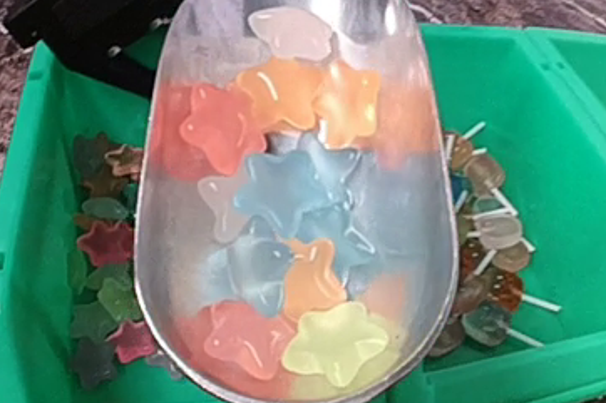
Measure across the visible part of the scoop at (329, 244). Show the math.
True size ~ 5.5 cm
Edge pixels: (136, 244), (456, 244)
Size in pixels = 456 - 136 = 320 px
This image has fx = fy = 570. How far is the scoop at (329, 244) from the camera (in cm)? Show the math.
Distance = focal length * true size / size in pixels = 570 * 5.5 / 320 = 9.8 cm
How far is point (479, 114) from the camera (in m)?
0.30
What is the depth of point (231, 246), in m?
0.10
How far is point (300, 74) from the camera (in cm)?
12.2
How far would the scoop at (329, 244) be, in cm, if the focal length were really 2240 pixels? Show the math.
Distance = focal length * true size / size in pixels = 2240 * 5.5 / 320 = 38.5 cm
